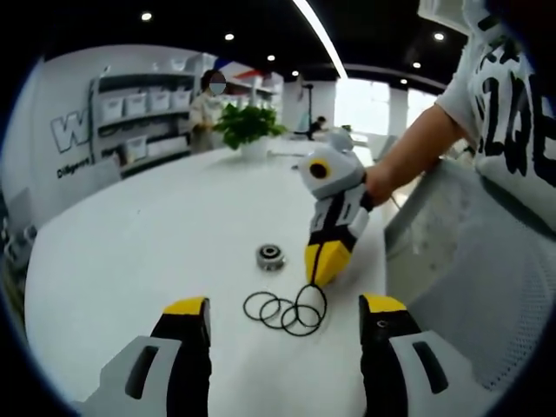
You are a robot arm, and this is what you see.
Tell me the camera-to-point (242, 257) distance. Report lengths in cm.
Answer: About 27.5 cm.
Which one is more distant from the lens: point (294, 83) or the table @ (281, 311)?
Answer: Point (294, 83).
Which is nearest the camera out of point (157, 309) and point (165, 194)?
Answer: Point (157, 309).
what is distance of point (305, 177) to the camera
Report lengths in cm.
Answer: About 24.7 cm.
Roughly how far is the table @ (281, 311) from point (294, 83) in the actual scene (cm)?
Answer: About 540.4 cm.
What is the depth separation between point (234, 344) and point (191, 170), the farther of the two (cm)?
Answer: About 62.5 cm.
